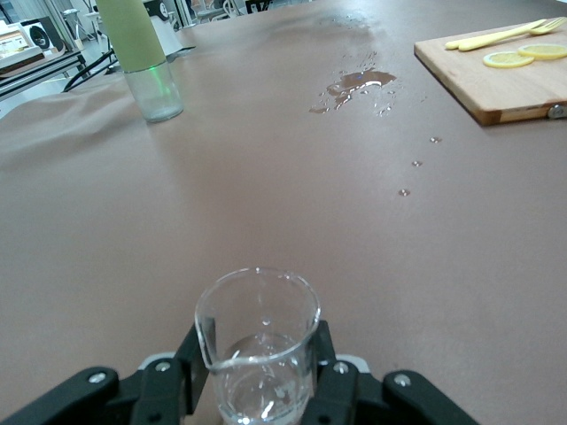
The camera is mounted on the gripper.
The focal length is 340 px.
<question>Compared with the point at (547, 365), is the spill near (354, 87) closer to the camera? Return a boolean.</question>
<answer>false</answer>
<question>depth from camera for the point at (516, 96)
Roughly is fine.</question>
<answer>36 centimeters</answer>
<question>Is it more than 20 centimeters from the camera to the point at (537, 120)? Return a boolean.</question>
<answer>true</answer>
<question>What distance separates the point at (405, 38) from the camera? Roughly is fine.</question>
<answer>71 centimeters</answer>
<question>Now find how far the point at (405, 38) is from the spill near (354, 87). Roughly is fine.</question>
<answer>29 centimeters</answer>
